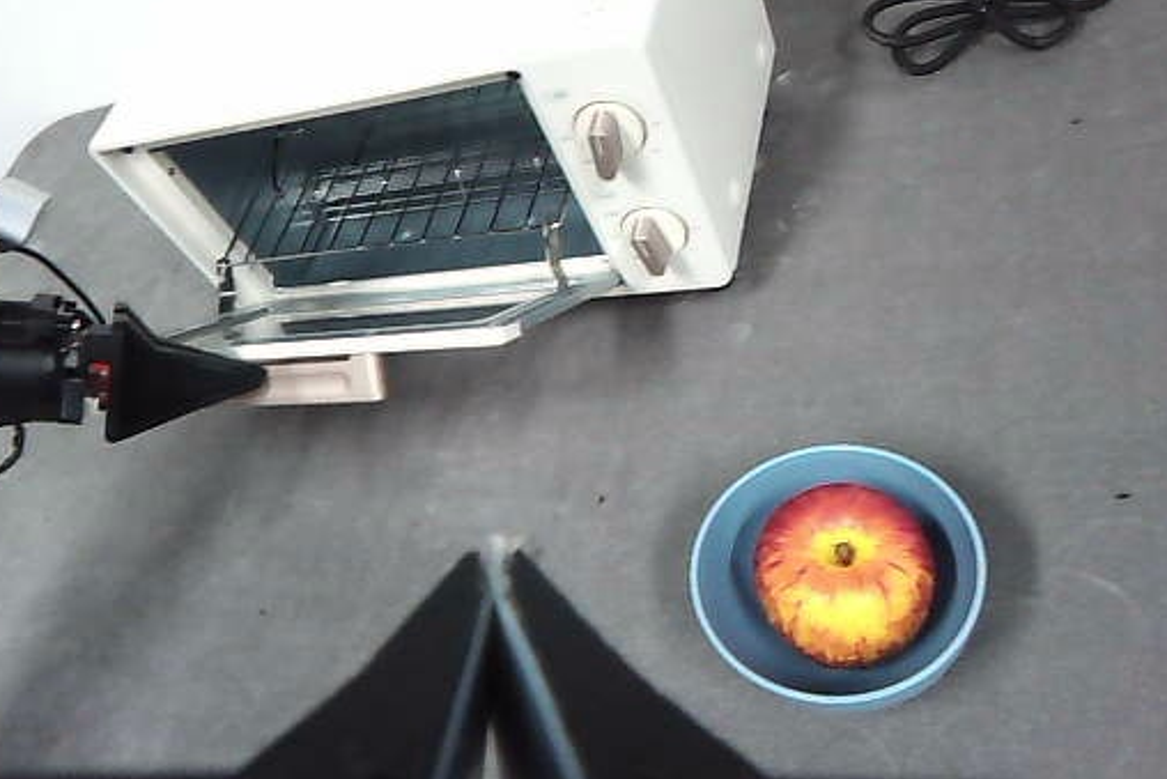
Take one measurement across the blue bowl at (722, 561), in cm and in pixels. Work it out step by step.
Physical size ≈ 12.0 cm
Endpoints: (692, 576), (984, 576)
Size in the image = 984 − 692 = 292 px
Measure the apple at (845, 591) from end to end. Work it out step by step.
Physical size ≈ 7.7 cm
Endpoints: (845, 483), (845, 665)
Size in the image = 665 − 483 = 182 px
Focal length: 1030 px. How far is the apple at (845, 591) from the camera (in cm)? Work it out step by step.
Depth = focal length × physical size ÷ size in the image = 1030 × 7.7 ÷ 182 = 43.6 cm
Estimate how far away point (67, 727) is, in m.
0.636
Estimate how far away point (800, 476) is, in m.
0.483
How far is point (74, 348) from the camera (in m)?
0.521
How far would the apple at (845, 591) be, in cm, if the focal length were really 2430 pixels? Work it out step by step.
Depth = focal length × physical size ÷ size in the image = 2430 × 7.7 ÷ 182 = 102.8 cm
